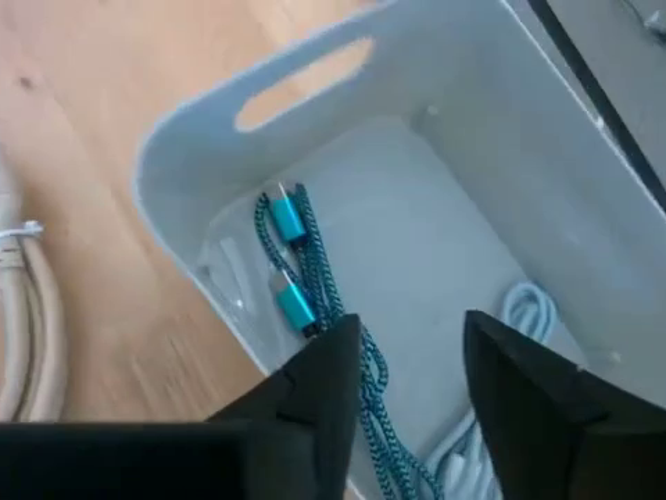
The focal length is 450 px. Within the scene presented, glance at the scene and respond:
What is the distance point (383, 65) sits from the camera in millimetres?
171

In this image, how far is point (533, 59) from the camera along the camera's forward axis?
0.505 ft

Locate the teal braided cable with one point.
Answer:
(303, 300)

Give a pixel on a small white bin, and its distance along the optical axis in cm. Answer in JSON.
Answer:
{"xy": [530, 181], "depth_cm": 18.7}

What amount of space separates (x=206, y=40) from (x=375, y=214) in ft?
0.374

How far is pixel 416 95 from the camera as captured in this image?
0.202 m

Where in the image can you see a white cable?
(511, 313)

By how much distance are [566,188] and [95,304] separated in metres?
0.193

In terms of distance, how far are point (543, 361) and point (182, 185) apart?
0.114 meters

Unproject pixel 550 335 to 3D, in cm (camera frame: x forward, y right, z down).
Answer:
(21.4, 10.8, 4.2)

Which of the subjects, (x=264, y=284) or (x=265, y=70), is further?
(x=264, y=284)

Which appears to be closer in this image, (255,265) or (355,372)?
(355,372)

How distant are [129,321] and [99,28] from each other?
13.1cm

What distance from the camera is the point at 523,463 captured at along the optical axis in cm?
7.1

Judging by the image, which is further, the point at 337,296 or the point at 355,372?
the point at 337,296

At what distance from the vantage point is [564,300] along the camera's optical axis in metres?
0.214

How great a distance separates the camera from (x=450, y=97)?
0.641 ft

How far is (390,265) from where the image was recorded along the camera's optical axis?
0.207 m

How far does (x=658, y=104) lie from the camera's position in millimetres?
1332

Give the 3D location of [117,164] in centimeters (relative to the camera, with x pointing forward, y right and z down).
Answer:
(19.5, -9.0, -3.6)
